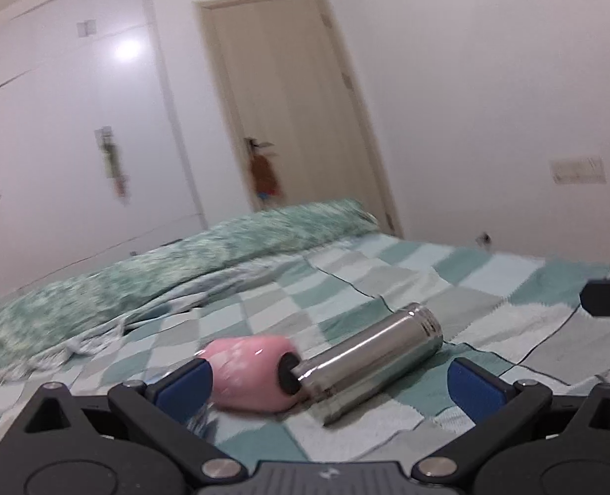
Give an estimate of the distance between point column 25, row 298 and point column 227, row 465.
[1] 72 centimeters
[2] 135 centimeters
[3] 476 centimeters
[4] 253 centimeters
2
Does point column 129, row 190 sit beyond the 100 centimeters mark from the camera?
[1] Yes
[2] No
1
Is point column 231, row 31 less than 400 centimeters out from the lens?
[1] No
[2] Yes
2
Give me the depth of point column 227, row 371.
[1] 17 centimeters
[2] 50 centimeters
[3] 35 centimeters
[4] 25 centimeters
3
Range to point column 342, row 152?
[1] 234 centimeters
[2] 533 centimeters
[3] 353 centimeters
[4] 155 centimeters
1
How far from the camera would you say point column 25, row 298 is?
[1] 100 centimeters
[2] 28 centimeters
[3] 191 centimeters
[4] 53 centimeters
1
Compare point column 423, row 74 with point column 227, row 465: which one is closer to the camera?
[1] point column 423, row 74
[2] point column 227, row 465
2
